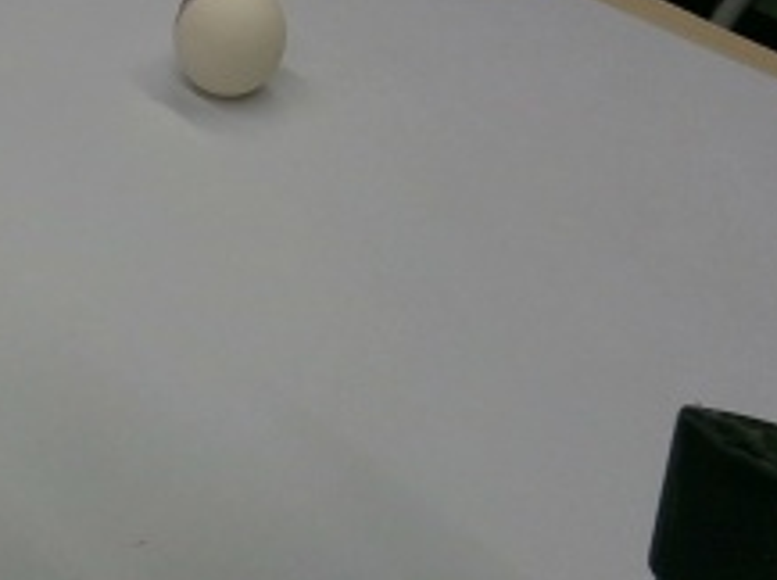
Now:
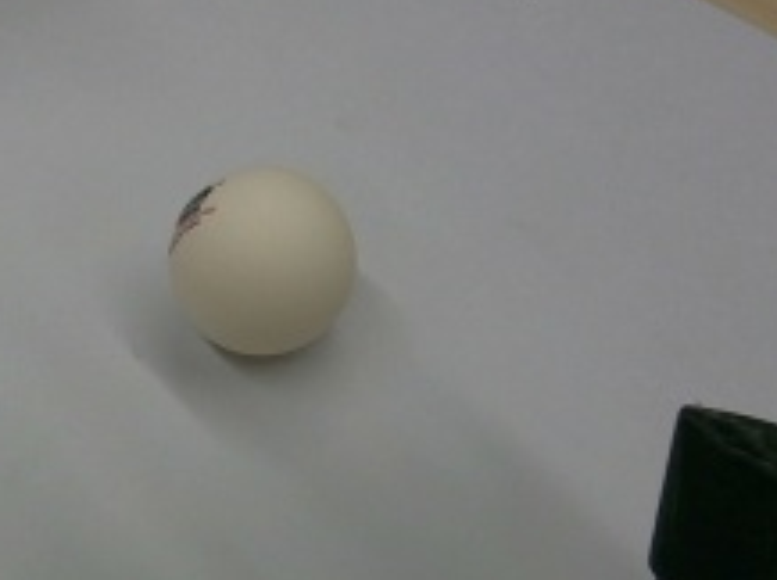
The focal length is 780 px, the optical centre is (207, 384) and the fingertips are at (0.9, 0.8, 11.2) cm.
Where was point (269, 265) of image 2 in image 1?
[237, 21]
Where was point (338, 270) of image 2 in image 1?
[276, 36]
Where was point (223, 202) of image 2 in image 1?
out of view
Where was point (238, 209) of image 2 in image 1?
out of view
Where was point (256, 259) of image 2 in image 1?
[227, 23]
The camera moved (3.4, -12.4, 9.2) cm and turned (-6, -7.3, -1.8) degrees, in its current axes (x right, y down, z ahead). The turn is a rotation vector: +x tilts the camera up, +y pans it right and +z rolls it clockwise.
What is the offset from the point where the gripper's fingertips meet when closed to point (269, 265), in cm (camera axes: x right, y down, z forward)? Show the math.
In image 1: (237, 21)
Lens distortion: small
Without the rotation = (237, 21) rotated by (6, 7.3, 1.8) degrees = (356, -87)
Parallax in y = -87 - 265 = -352 px
Pixels from centre = -87 - 384 = -471 px
Depth = (focal length * move down - pixels from centre * move ahead) / parallax = (780 * (-12.4) - (-471) * 9.2) / (-352) = (-9672 - (-4333.2)) / (-352) = -5338.8 / (-352) = 15.2 cm
Right of the camera = (x - centre x) * depth / focal length = (269 - 207) * 15.2 / 780 = 1.2 cm
Down from the camera = (y - centre y) * depth / focal length = (265 - 384) * 15.2 / 780 = -2.3 cm
From the fingertips = (right, down, depth) - fingertips = (1.2, -2.3, 15.2) - (0.9, 0.8, 11.2) = (0.3, -3.1, 4.0) cm
Between the fingers? no
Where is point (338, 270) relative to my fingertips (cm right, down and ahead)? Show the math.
In image 1: (276, 36)
Lens distortion: small
Without the rotation = (276, 36) rotated by (6, 7.3, 1.8) degrees = (398, -72)
Parallax in y = -72 - 270 = -342 px
Pixels from centre = -72 - 384 = -456 px
Depth = (focal length * move down - pixels from centre * move ahead) / parallax = (780 * (-12.4) - (-456) * 9.2) / (-342) = (-9672 - (-4195.2)) / (-342) = -5476.8 / (-342) = 16.0 cm
Right of the camera = (x - centre x) * depth / focal length = (338 - 207) * 16.0 / 780 = 2.7 cm
Down from the camera = (y - centre y) * depth / focal length = (270 - 384) * 16.0 / 780 = -2.3 cm
From the fingertips = (right, down, depth) - fingertips = (2.7, -2.3, 16.0) - (0.9, 0.8, 11.2) = (1.8, -3.1, 4.8) cm
Between the fingers? no
